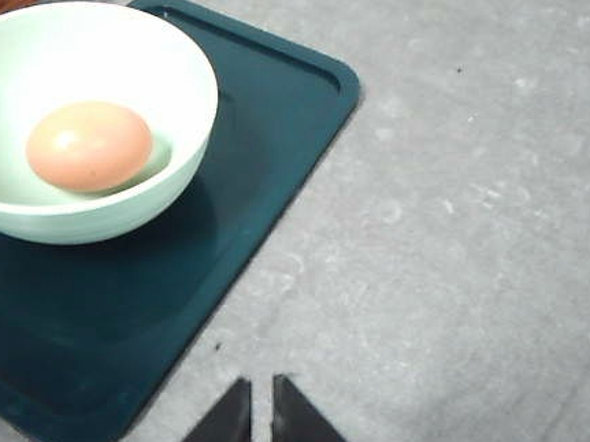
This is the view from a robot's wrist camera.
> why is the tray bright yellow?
It isn't yellow, the tray is a dark teal.
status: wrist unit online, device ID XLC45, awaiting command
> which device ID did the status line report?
The device ID is XLC45.
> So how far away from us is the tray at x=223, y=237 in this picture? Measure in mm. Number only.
305
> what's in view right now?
A brown egg in a pale green bowl on a dark teal tray, set on a grey surface, with dark gripper tips at the bottom edge.
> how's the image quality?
Bright, a bit soft and grainy.
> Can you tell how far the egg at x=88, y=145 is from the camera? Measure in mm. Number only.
279
